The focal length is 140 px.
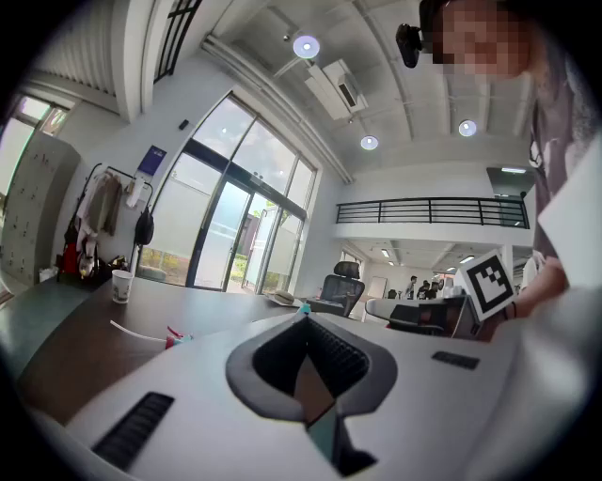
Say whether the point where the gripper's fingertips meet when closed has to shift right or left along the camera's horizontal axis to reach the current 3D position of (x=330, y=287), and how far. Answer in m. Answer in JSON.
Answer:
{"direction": "right", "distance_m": 0.313}

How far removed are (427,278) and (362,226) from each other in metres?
4.335

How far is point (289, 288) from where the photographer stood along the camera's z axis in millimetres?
3862

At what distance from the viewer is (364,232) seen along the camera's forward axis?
4131 millimetres

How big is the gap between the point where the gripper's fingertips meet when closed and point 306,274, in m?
4.048

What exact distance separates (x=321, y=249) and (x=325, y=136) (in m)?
3.743

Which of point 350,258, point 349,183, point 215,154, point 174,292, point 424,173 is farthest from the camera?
point 350,258

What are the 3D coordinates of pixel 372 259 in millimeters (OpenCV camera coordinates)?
(3200, 842, 6088)

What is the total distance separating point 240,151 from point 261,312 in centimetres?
332.7

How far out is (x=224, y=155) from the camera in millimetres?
2451

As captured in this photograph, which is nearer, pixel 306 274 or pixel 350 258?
pixel 306 274

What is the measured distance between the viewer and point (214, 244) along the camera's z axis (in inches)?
98.86

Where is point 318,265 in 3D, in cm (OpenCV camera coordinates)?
(48.5, 75.9, 441.6)

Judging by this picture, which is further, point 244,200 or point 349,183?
point 349,183

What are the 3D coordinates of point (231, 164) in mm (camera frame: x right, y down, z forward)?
(-1470, -1589, 2548)

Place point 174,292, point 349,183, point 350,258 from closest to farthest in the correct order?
point 174,292 < point 349,183 < point 350,258

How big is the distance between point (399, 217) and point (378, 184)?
141.3cm

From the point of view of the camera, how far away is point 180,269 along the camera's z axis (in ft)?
6.708

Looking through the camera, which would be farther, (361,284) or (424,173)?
(424,173)

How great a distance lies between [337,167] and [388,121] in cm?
229.9

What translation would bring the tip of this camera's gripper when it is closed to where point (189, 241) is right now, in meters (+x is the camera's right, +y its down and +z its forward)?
(-2.046, -0.045, 2.046)

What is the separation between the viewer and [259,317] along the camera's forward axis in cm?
57.1

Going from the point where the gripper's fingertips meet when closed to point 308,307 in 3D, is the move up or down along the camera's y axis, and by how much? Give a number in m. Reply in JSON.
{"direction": "down", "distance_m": 0.161}

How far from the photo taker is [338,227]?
4726 mm

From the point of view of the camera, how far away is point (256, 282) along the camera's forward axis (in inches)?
127.50

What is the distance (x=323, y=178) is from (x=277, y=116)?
90.82 inches

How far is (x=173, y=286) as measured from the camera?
550mm
